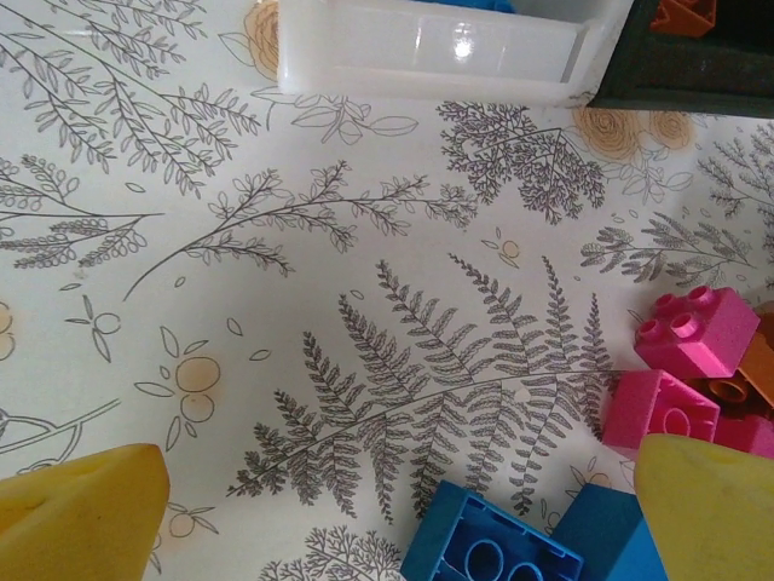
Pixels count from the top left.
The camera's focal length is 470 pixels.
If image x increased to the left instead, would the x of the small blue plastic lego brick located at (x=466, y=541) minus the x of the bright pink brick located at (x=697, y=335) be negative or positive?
Positive.
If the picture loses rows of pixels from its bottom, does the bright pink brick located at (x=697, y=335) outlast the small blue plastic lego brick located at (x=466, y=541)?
Yes.
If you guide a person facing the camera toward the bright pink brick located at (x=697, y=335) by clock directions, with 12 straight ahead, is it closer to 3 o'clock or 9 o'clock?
9 o'clock.
